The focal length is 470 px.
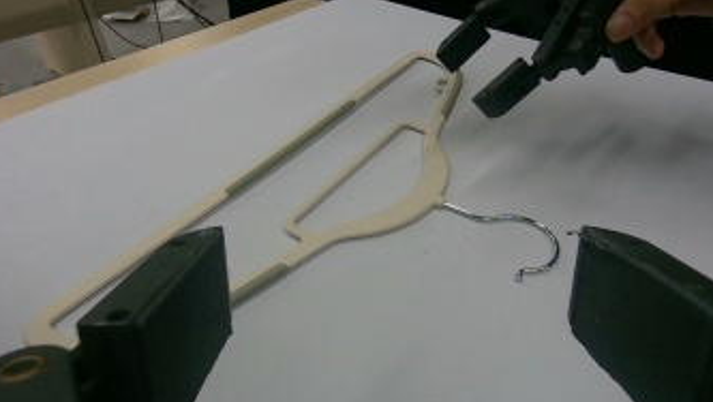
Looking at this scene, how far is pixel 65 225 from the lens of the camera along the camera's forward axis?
29.2cm

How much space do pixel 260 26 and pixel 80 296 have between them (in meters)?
0.452

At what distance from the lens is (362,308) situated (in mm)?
244

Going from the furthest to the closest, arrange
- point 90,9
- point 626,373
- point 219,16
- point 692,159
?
point 219,16, point 90,9, point 692,159, point 626,373

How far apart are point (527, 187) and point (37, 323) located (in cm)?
30.4

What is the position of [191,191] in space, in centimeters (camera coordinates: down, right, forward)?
(-0.6, -11.2, 31.9)

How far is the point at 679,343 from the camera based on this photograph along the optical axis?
0.226ft

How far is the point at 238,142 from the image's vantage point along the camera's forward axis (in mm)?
367

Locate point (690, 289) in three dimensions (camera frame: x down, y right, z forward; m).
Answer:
(0.014, 0.052, 0.070)

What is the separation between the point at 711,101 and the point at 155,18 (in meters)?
2.359

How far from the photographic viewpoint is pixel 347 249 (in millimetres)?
278

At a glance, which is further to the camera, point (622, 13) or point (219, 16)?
point (219, 16)

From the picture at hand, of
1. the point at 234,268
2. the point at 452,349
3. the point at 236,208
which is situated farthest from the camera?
the point at 236,208

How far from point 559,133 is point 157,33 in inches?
84.42

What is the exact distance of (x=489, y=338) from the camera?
23.0 cm

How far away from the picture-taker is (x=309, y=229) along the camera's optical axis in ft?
0.954

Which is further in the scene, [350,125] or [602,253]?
[350,125]

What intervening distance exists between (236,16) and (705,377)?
157.9 centimetres

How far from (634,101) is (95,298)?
1.473ft

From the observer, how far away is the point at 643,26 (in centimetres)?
27.7

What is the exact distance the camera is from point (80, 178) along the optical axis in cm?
33.1

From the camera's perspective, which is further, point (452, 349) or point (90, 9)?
point (90, 9)

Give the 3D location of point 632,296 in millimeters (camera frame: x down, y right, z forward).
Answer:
(17, 49, 80)
